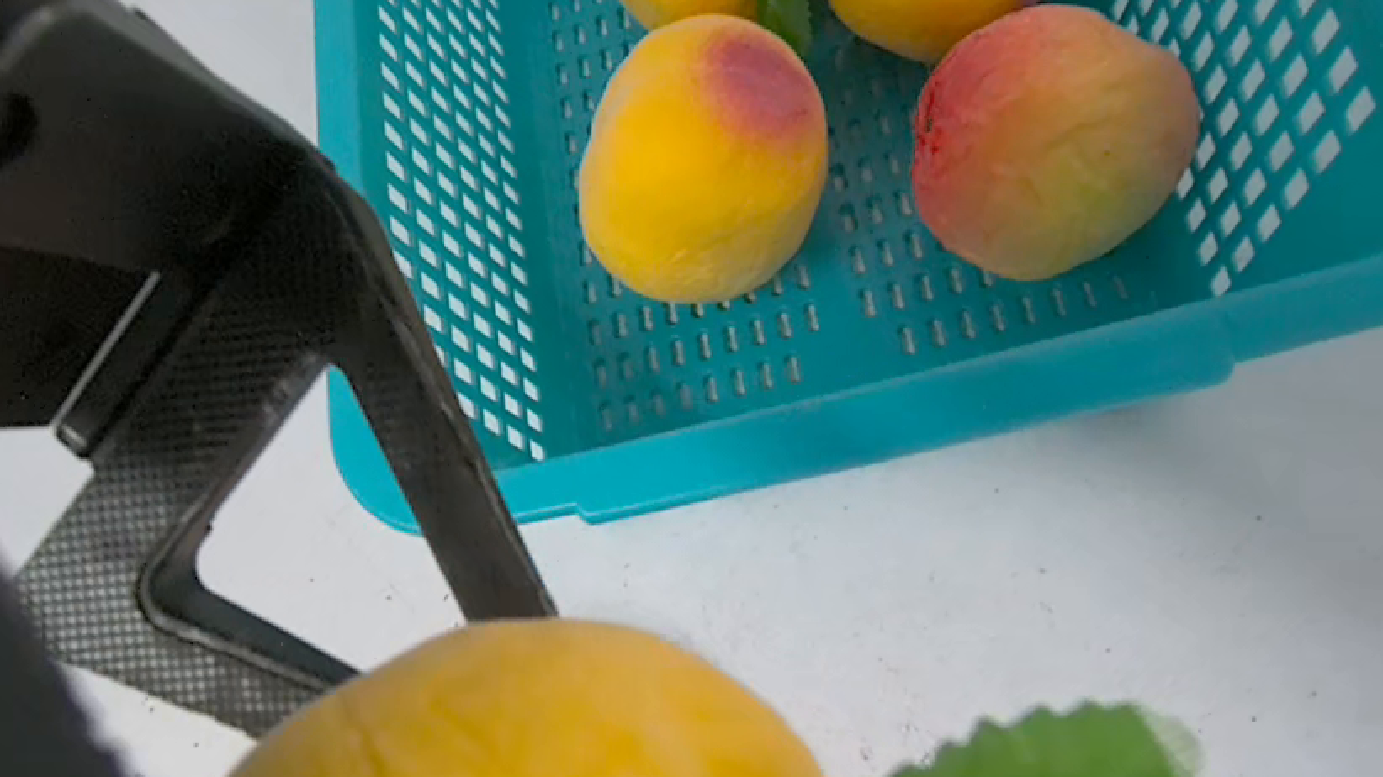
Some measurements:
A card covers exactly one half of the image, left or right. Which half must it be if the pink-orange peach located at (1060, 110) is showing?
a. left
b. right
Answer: a
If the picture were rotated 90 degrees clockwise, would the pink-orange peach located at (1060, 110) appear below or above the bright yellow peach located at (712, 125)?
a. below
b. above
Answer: a
